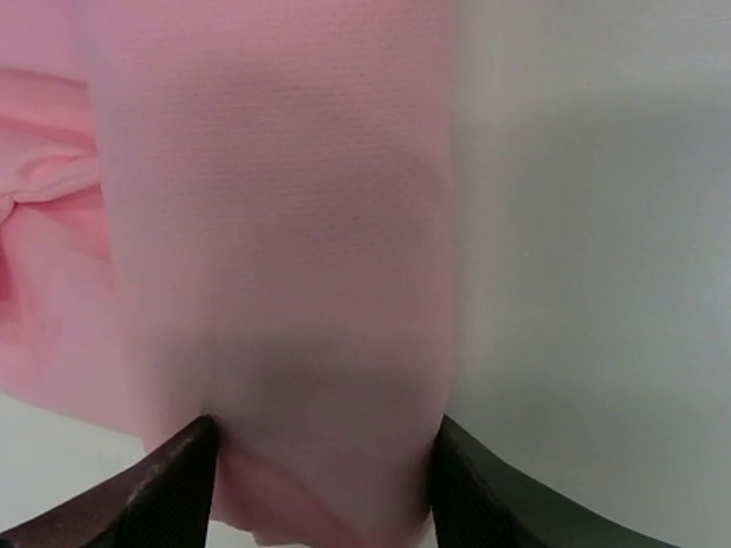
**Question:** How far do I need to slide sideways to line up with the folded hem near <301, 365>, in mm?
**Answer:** 3 millimeters to the left.

